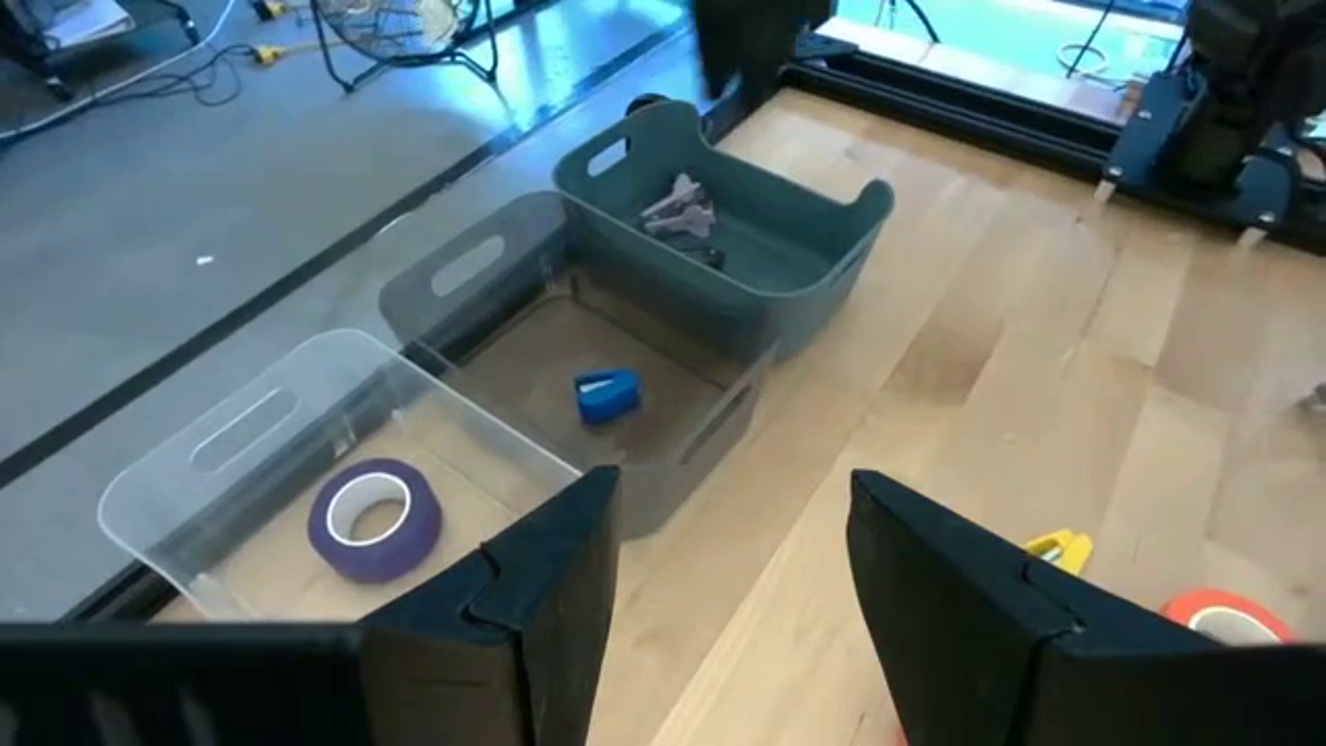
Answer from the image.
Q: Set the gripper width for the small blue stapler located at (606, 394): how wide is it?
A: About 3.9 cm.
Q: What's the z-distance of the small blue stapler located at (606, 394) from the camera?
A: Its depth is about 40.2 cm.
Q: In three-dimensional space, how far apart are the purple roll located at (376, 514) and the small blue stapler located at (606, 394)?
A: That's roughly 14.4 cm.
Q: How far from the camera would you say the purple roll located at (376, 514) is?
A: Roughly 36.9 cm.
